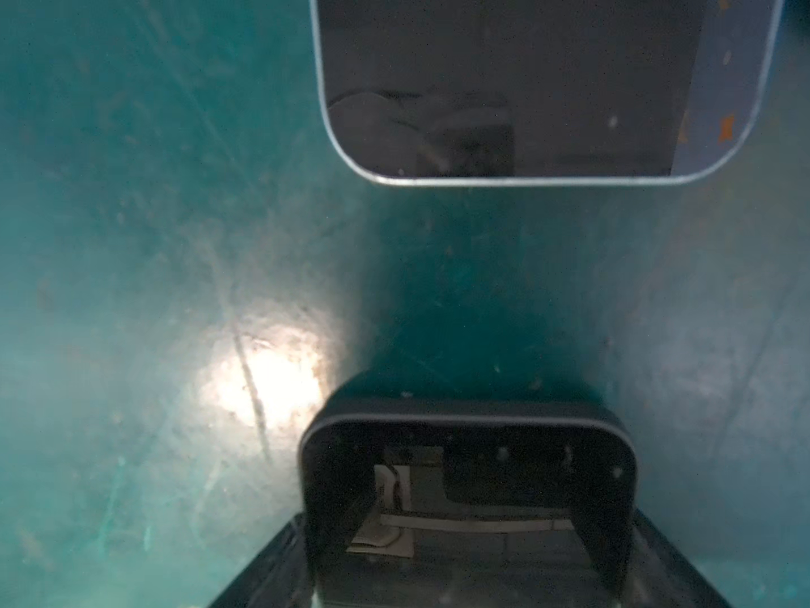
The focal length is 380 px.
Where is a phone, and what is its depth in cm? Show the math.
Pixel: (496, 91)
Edges: (319, 92), (761, 92)
Apparent size = 761 - 319 = 442 px
True size: about 7.2 cm
Distance = focal length * true size / apparent size = 380 * 7.2 / 442 = 6.2 cm
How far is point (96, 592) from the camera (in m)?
0.103
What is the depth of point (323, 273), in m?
0.077
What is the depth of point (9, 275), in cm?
7.7
